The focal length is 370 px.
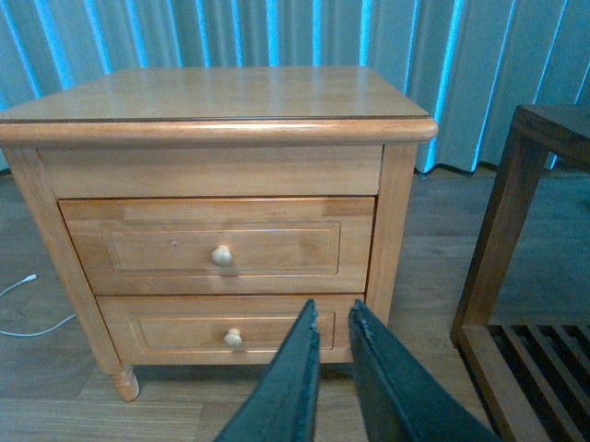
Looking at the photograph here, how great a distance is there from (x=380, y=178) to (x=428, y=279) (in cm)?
65.6

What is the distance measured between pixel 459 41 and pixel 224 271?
4.155 ft

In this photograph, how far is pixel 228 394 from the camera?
2.211 ft

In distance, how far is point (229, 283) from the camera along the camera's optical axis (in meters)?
0.501

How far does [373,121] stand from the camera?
38.3 centimetres

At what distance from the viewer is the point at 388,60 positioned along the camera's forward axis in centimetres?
129.5

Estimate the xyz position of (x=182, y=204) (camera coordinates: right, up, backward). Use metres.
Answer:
(-0.135, 0.024, -0.436)

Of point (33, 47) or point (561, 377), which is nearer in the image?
point (561, 377)

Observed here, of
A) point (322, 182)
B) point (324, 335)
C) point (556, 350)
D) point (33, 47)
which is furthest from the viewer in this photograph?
point (33, 47)

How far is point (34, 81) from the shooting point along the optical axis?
124.0 centimetres

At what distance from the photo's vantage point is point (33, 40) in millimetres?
1174

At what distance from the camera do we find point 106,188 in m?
0.423

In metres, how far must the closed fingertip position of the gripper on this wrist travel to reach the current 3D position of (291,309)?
0.441

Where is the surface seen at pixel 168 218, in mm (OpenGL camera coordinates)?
(-155, 8, -445)

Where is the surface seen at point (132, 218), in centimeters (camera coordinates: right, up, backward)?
(-19.8, 0.8, -44.5)

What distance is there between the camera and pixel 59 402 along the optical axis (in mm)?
663

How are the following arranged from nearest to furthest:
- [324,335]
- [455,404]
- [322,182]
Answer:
1. [455,404]
2. [322,182]
3. [324,335]

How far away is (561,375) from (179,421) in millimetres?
670

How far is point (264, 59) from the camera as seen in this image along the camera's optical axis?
127.0 centimetres

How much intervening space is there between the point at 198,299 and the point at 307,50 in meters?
1.040

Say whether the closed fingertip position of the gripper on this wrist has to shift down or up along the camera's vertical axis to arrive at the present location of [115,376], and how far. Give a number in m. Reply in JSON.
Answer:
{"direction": "down", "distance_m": 0.230}

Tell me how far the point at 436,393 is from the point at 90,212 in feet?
1.527

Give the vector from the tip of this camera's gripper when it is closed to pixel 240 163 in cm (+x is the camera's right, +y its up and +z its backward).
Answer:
(-6.9, 9.1, -30.8)

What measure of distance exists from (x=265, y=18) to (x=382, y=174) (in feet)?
3.344

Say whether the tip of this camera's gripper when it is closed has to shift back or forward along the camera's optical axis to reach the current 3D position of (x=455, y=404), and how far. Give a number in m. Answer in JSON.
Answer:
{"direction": "back", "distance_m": 0.038}

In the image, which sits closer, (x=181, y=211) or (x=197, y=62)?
(x=181, y=211)
